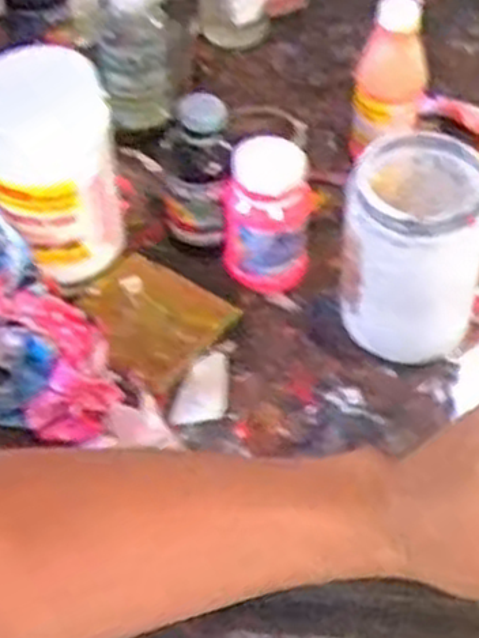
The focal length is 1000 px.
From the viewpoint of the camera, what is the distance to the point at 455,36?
3.337 feet

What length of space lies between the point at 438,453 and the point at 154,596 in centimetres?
14.7

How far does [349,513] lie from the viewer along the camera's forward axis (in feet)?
1.488

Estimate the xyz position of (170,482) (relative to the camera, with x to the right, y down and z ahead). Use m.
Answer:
(-0.032, 0.075, 0.457)

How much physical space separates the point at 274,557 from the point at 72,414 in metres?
0.280

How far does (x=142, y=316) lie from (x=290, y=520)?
0.319 metres

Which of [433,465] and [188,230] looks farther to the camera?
[188,230]

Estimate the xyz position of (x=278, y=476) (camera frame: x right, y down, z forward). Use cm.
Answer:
(1.8, 7.5, 46.8)

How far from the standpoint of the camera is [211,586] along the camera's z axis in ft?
1.525

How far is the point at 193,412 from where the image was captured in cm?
72.6

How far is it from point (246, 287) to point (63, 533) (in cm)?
38.0

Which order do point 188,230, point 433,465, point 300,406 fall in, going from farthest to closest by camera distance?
point 188,230, point 300,406, point 433,465

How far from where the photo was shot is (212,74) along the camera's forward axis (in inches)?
38.01

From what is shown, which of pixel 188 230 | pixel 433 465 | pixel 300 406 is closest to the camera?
pixel 433 465

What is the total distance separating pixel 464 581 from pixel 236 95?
2.091 ft

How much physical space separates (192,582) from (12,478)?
3.74 inches

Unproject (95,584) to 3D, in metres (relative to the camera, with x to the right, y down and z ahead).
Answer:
(-0.064, 0.118, 0.442)

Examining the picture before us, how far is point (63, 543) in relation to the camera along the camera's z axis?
0.438 metres

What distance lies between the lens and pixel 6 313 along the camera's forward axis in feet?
2.248

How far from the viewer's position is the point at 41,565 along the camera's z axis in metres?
0.434

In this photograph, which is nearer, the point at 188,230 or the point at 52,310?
the point at 52,310

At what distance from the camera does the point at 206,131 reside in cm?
75.1
